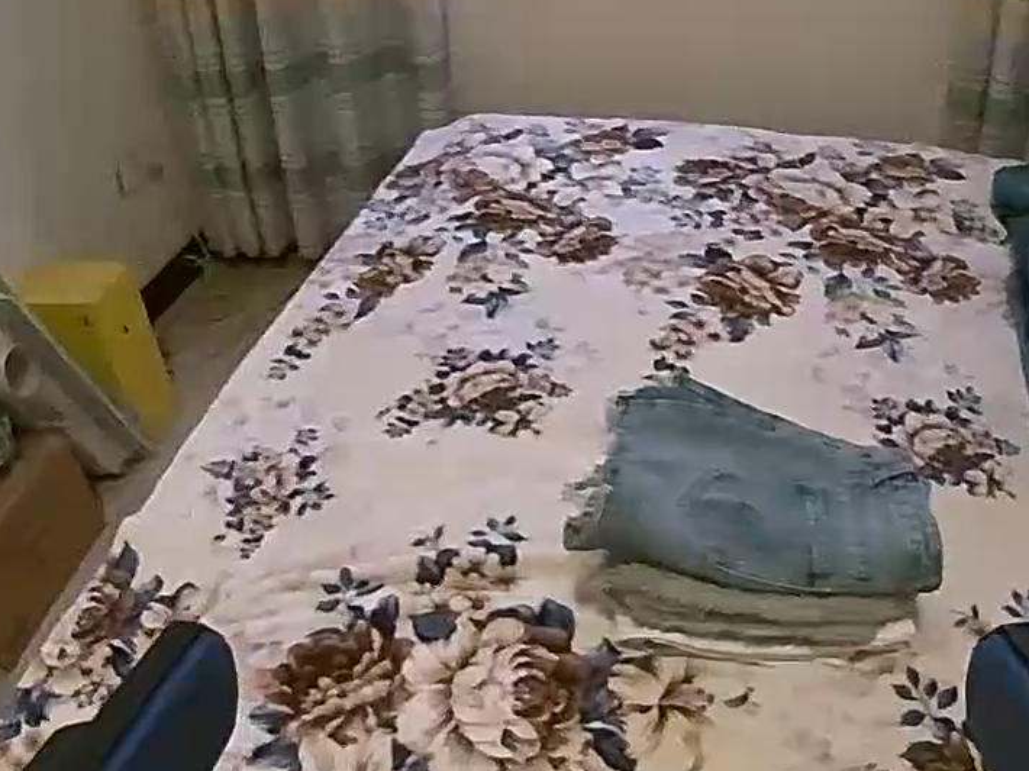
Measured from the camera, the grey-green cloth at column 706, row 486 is 82 centimeters away.
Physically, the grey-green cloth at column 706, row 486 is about 34 centimeters in length.
